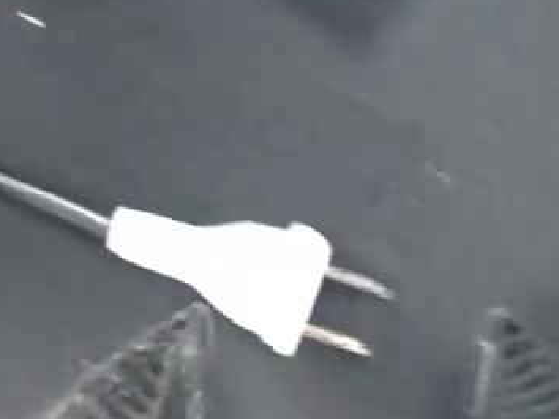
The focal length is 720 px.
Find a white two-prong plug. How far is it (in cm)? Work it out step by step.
Position in the image: (261, 272)
Edge pixels: (223, 314), (275, 227)
Apparent size = sqrt((275 - 223)^2 + (314 - 227)^2) = 101 px
Actual size: about 2.2 cm
Distance = focal length * actual size / apparent size = 720 * 2.2 / 101 = 15.7 cm
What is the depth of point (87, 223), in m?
0.150
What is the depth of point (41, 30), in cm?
14.2
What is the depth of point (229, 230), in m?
0.149
